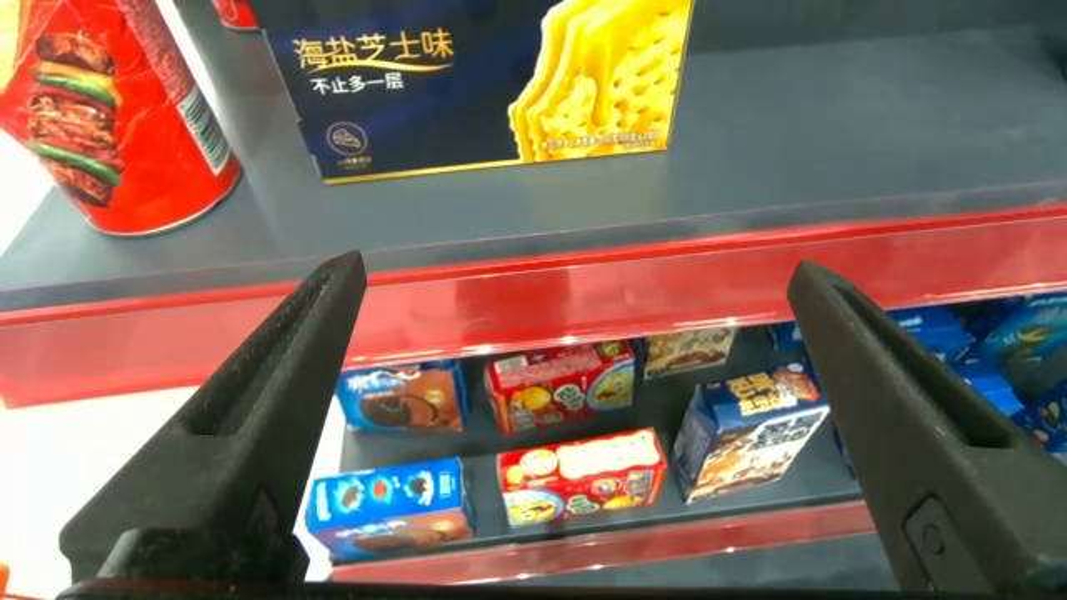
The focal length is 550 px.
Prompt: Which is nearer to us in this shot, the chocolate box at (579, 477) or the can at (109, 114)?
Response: the can

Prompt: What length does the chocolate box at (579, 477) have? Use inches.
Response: 5.5 in

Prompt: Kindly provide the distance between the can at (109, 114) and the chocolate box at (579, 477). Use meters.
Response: 0.393 m

